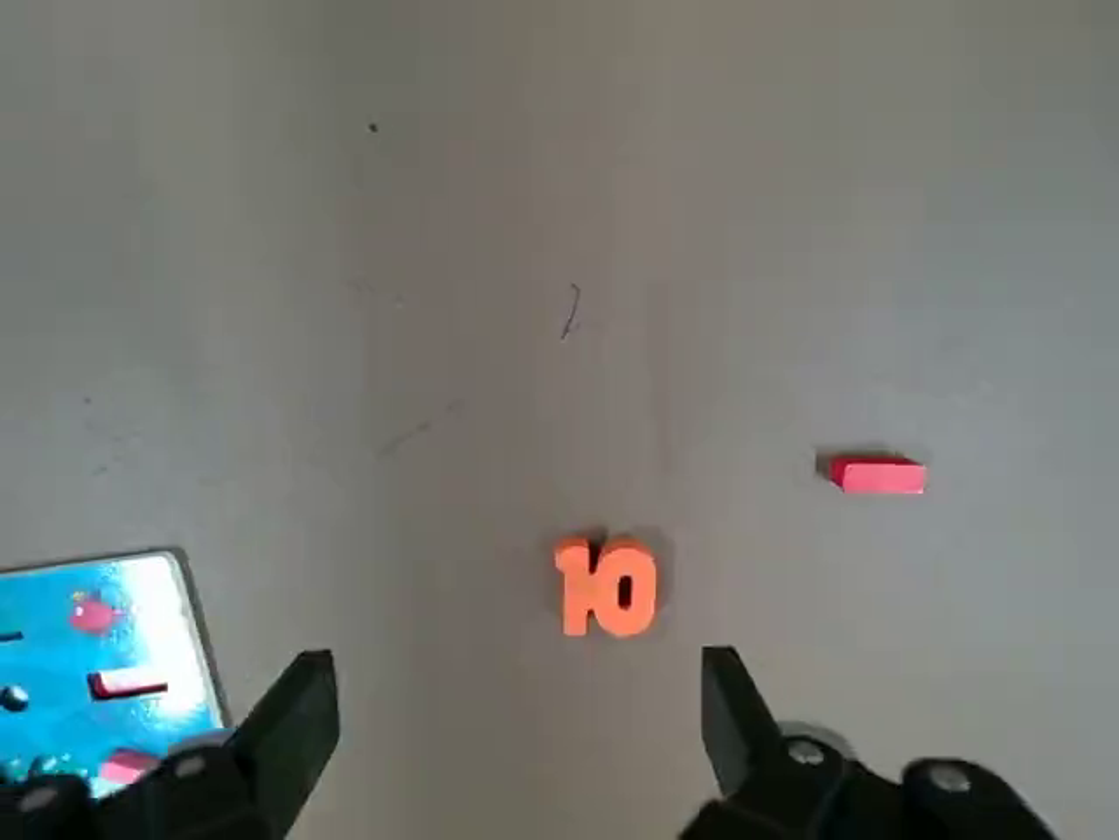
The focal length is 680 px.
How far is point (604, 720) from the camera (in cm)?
28.7
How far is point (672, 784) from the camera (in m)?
0.292
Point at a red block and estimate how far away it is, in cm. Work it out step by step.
Location: (880, 476)
Edge pixels: (831, 476), (925, 476)
Size in the image = 925 - 831 = 94 px
Real size ≈ 3.4 cm
Distance = focal length · real size / size in the image = 680 · 3.4 / 94 = 24.6 cm
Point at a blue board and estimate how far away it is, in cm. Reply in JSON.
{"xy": [83, 620], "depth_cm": 27.6}
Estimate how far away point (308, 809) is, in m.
0.294
